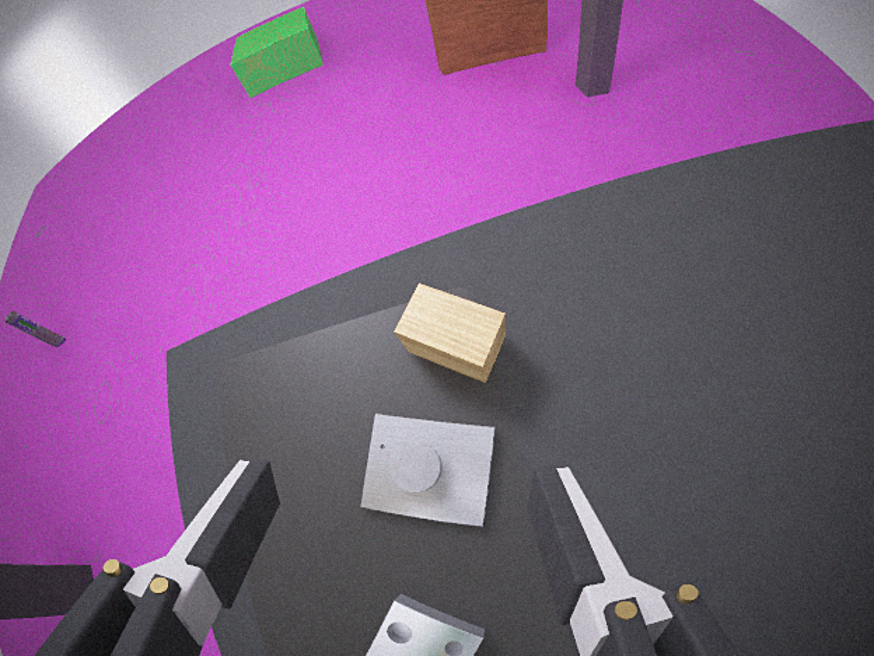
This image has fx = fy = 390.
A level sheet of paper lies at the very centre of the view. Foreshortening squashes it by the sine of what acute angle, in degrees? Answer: Approx. 67°.
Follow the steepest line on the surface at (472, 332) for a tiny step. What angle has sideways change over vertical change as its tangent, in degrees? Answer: Approx. 90°.
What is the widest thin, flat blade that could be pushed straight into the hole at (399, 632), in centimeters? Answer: Approx. 2 centimetres.
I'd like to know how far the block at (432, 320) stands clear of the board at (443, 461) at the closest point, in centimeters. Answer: Approx. 4 centimetres.
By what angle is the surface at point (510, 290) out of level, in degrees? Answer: Approx. 0°.
